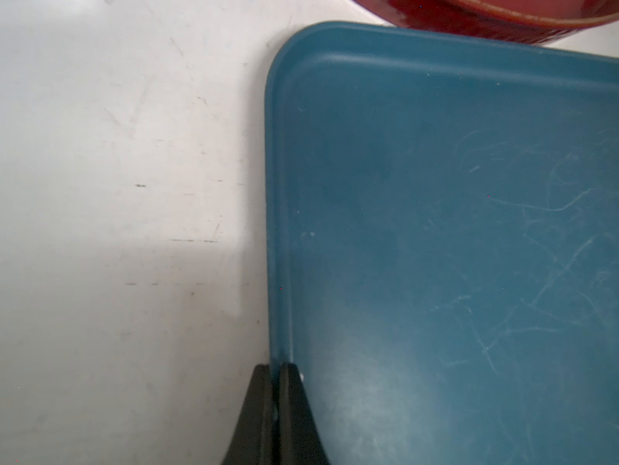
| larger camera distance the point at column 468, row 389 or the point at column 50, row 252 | the point at column 468, row 389 |
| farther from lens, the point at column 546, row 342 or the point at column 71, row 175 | the point at column 546, row 342 |
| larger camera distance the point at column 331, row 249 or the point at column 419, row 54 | the point at column 419, row 54 |
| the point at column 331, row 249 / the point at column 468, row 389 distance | 75 mm |
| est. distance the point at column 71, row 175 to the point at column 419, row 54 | 154 mm |
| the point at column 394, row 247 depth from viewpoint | 112 mm |
